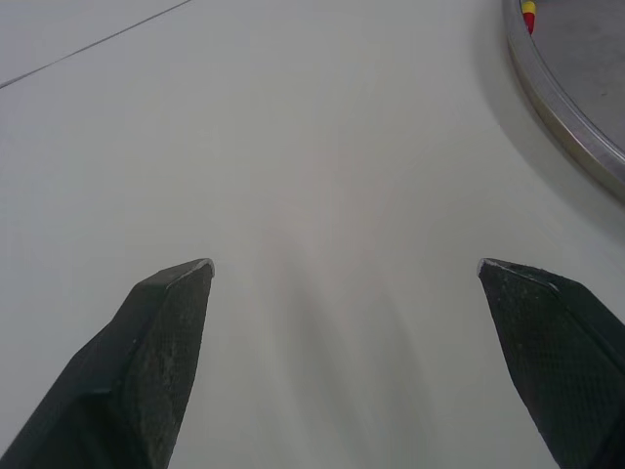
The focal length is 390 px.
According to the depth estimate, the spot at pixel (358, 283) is 158 mm from the camera.
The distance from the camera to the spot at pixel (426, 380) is 139 mm.
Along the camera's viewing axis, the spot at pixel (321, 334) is 153 mm out.
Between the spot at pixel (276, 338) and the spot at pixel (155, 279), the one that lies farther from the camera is the spot at pixel (276, 338).
